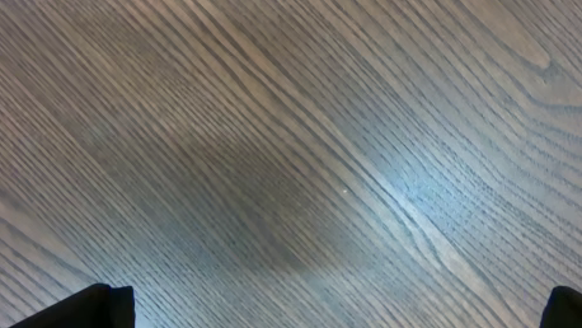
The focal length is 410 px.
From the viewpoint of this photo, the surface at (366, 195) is 24.4 cm away.
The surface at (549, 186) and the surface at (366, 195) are 11.4 cm apart.
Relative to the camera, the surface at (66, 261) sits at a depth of 24.9 cm.
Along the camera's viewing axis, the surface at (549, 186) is 24.2 cm out.
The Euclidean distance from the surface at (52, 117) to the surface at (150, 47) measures 6.9 cm.
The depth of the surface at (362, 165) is 24.4 cm.
